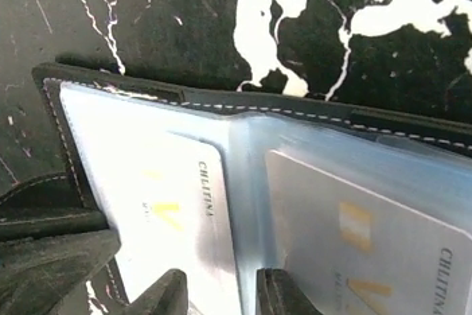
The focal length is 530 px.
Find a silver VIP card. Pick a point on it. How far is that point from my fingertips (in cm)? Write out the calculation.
Where the fingertips would meet: pixel (220, 277), depth: about 14.9 cm
Silver VIP card: pixel (385, 267), depth: about 11.7 cm
Forward = object depth - fingertip depth = 11.7 - 14.9 = -3.2 cm
Right of the fingertips: about 3.8 cm
Down from the fingertips: about -0.6 cm
Distance = sqrt(forward^2 + right^2 + down^2) = sqrt((-3.2)^2 + 3.8^2 + (-0.6)^2) = 5.0 cm
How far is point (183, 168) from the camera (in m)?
0.145
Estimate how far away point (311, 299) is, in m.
0.142
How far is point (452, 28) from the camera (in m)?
0.097
